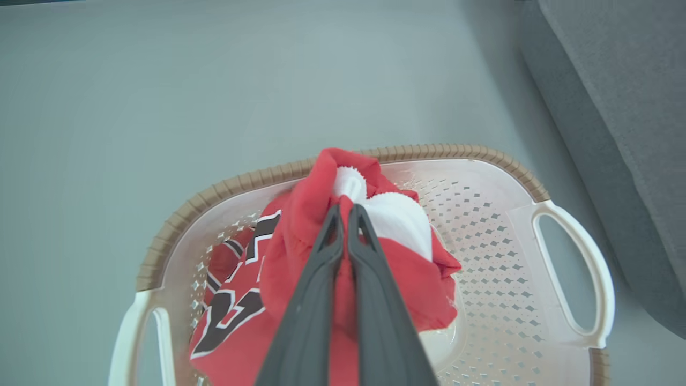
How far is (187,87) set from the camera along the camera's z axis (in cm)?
32.2

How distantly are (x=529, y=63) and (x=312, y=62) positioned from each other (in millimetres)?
345

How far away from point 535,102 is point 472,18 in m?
0.190

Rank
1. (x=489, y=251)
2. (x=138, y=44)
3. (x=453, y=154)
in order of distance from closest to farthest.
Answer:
(x=453, y=154) < (x=489, y=251) < (x=138, y=44)

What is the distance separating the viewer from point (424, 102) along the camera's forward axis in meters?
0.396

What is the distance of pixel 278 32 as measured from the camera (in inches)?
14.45

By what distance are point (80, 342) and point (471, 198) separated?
41.8 cm

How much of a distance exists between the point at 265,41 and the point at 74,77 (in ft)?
0.788

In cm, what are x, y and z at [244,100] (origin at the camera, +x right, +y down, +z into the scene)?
(-13.1, -13.4, 33.5)

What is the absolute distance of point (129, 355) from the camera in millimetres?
121

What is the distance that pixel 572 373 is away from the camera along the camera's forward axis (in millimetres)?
183

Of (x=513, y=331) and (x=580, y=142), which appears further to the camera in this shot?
(x=580, y=142)

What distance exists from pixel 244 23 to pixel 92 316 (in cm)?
40.4

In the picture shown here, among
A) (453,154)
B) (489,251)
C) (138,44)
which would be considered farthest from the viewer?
(138,44)

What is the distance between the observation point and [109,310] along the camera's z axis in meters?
0.252

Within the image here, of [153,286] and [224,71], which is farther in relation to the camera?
[224,71]

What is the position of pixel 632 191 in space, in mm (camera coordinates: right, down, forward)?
(344, -13, 290)

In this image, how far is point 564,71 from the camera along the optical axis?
1.120ft

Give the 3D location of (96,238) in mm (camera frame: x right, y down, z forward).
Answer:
(-266, 39, 264)

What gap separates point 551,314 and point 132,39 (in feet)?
1.814

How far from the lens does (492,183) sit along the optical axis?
0.763 ft

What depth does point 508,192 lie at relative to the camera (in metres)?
0.225

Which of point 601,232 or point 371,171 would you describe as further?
point 601,232
